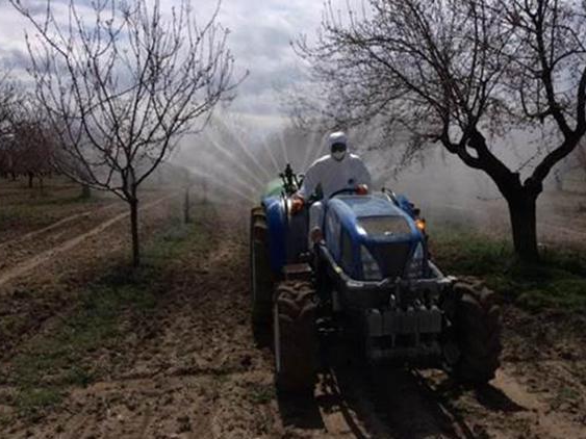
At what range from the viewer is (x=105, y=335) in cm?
816

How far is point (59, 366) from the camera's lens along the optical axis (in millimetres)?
7106

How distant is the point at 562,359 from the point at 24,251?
12.1 meters

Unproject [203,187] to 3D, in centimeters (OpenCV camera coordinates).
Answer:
(-451, -160, 3664)

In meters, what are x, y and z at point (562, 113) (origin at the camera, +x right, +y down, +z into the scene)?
(4.21, -1.65, 11.08)

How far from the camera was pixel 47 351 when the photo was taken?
7593mm

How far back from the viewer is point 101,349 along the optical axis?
768cm

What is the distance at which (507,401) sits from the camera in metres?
5.82

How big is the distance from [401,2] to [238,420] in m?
7.46

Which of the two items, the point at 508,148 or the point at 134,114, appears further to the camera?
the point at 508,148

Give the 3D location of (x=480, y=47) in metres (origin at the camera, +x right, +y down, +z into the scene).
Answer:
(2.76, -2.54, 10.50)

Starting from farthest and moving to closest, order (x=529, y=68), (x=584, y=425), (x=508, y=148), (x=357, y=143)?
(x=508, y=148), (x=357, y=143), (x=529, y=68), (x=584, y=425)

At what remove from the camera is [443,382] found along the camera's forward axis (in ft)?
20.6

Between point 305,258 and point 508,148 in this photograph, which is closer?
point 305,258

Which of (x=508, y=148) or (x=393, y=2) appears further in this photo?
(x=508, y=148)

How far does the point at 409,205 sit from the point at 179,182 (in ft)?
159

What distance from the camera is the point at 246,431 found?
541 cm

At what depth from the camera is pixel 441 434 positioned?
204 inches

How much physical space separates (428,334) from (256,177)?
133 feet

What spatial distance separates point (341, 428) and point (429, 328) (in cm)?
102

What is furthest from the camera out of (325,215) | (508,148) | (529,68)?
(508,148)

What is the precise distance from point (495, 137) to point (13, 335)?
363 inches

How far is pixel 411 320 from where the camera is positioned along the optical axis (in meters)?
5.55
